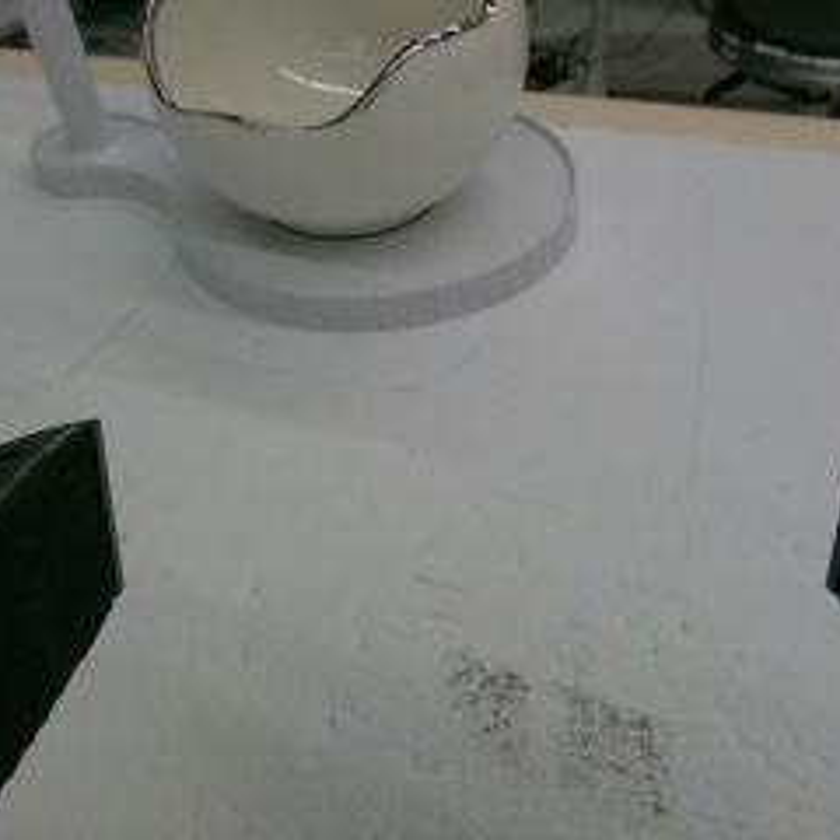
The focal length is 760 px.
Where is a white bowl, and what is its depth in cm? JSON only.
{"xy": [351, 148], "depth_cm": 22.9}
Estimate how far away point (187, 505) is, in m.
0.219
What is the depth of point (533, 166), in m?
0.316
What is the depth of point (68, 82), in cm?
33.4
